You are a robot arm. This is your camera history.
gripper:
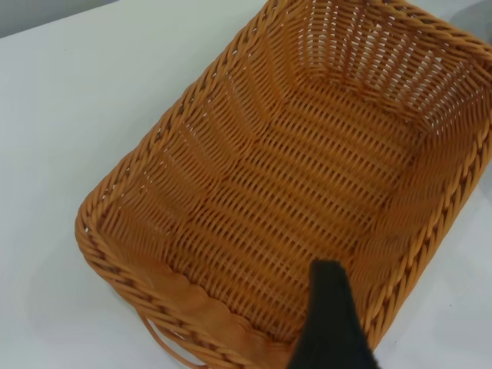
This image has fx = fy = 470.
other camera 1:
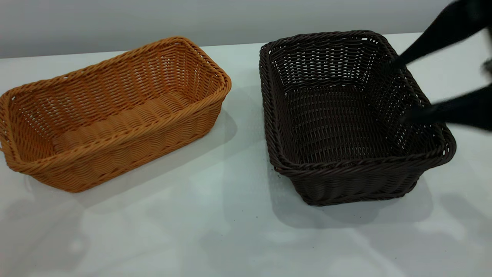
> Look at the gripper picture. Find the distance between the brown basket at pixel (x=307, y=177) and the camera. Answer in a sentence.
The brown basket at pixel (x=307, y=177) has a depth from the camera of 45.5 cm.
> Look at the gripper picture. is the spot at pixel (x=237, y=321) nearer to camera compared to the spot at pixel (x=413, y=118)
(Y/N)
Y
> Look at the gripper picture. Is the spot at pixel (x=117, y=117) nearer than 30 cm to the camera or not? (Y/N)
N
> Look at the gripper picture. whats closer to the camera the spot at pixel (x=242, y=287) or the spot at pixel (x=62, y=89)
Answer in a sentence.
Comparing the spot at pixel (x=242, y=287) and the spot at pixel (x=62, y=89), the smaller distance from the camera belongs to the spot at pixel (x=242, y=287).
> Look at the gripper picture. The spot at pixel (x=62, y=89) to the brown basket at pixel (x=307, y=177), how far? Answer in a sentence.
The actual distance between the spot at pixel (x=62, y=89) and the brown basket at pixel (x=307, y=177) is close to 29.3 cm.
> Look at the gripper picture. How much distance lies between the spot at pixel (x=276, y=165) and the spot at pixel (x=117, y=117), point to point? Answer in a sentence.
The spot at pixel (x=276, y=165) and the spot at pixel (x=117, y=117) are 18.4 cm apart.
